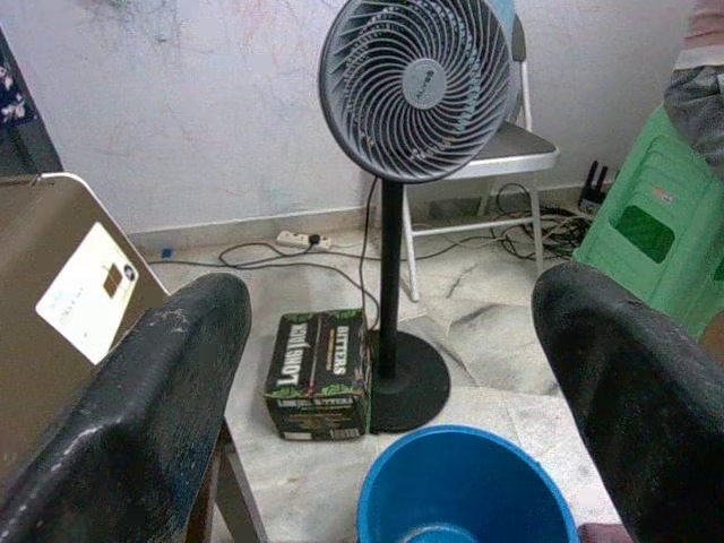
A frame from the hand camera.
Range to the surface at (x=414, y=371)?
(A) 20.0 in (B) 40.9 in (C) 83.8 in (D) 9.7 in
(B) 40.9 in
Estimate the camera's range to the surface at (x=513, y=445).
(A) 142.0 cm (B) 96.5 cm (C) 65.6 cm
(C) 65.6 cm
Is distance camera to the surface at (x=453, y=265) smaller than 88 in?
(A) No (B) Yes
(B) Yes
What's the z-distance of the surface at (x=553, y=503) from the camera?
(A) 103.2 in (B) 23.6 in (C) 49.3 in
(B) 23.6 in
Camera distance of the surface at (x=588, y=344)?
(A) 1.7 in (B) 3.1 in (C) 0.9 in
(B) 3.1 in
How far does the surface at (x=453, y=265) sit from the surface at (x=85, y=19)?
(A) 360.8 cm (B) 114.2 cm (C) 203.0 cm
(B) 114.2 cm
